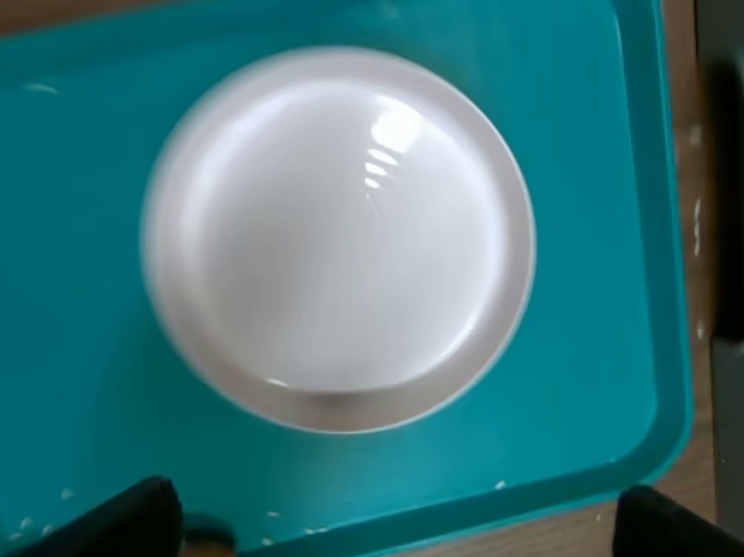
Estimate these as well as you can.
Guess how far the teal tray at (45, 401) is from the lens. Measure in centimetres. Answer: 29.5 centimetres
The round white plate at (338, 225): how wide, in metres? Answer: 0.197 metres
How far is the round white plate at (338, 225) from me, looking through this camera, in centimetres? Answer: 28.2 centimetres
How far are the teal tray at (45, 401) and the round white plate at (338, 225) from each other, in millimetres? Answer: 184 millimetres
